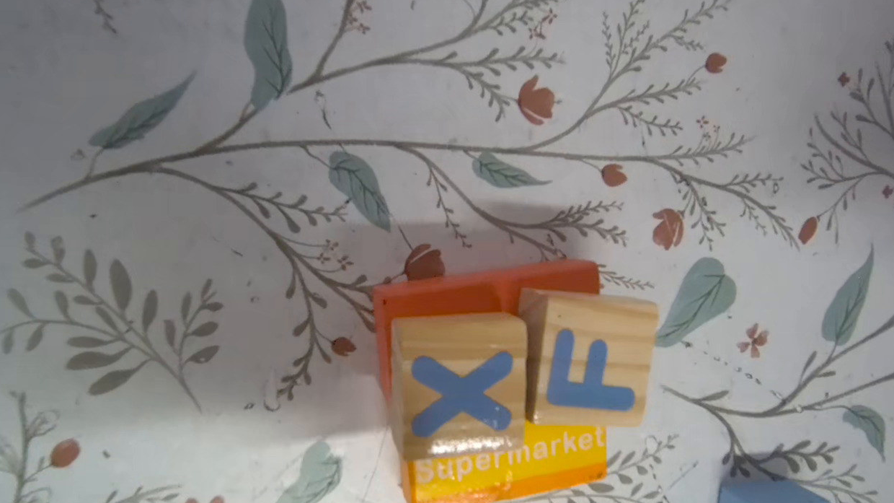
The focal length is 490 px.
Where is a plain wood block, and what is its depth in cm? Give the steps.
Location: (592, 334)
Opposite edges: (580, 424), (590, 294)
Size in pixels = √((590 - 580)² + (424 - 294)²) = 130 px
Actual size ≈ 3.0 cm
Depth = focal length · actual size / size in pixels = 490 · 3.0 / 130 = 11.3 cm
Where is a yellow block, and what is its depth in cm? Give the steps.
Location: (559, 460)
Opposite edges: (403, 486), (606, 442)
Size in pixels = √((606 - 403)² + (486 - 442)²) = 208 px
Actual size ≈ 5.9 cm
Depth = focal length · actual size / size in pixels = 490 · 5.9 / 208 = 13.9 cm
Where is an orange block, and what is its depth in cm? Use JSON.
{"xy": [477, 292], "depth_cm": 12.5}
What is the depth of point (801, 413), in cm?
16.9
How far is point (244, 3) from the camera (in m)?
0.120
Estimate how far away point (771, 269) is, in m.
0.159
